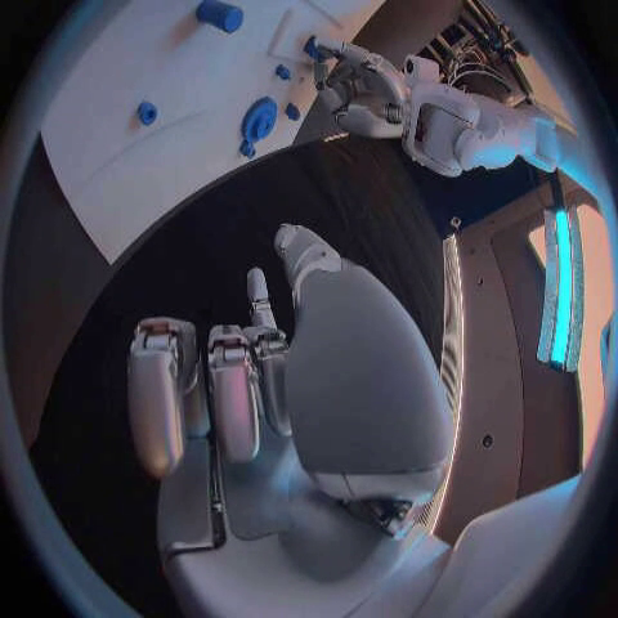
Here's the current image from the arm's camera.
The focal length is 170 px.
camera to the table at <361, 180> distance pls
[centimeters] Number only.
101.5

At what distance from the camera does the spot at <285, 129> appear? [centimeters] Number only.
26.2

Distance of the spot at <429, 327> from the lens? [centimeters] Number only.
115.8

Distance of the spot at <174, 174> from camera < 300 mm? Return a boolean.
True

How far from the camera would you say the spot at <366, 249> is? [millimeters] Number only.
897

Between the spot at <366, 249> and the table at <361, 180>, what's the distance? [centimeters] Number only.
44.9

